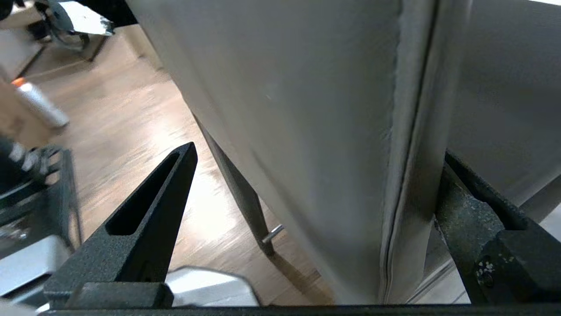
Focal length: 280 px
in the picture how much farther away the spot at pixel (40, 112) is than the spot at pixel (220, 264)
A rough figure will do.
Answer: approximately 49 cm
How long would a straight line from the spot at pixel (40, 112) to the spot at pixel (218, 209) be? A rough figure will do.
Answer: approximately 104 cm
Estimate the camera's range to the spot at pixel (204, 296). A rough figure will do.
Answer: approximately 53 cm
